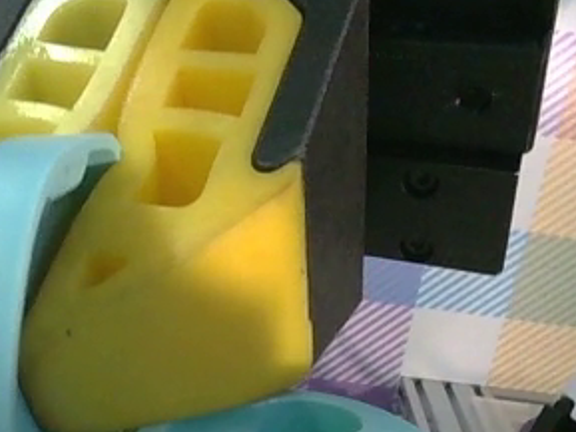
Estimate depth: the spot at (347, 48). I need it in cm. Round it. Maybe 10 cm.
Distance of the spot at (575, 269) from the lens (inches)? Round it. Looks like 29 in.
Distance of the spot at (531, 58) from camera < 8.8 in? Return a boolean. True
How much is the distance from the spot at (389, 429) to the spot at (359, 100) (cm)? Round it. approx 4 cm
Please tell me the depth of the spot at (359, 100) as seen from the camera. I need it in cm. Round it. It's roughly 10 cm from the lens.
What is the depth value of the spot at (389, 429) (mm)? Close to 90 mm.
